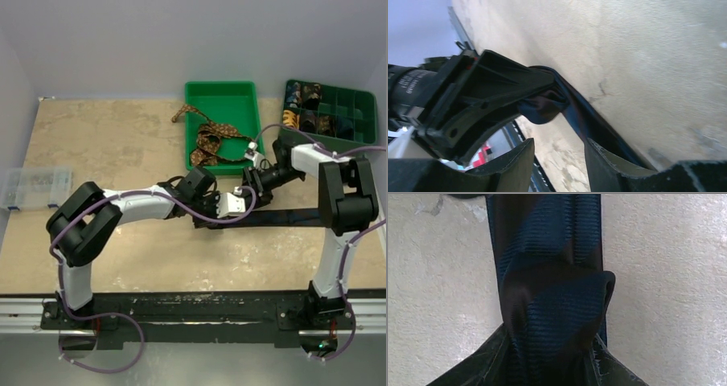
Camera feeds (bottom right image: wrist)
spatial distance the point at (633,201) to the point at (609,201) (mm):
10
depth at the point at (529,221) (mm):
146
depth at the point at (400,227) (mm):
159
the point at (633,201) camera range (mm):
145
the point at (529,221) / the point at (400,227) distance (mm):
60
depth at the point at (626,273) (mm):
151
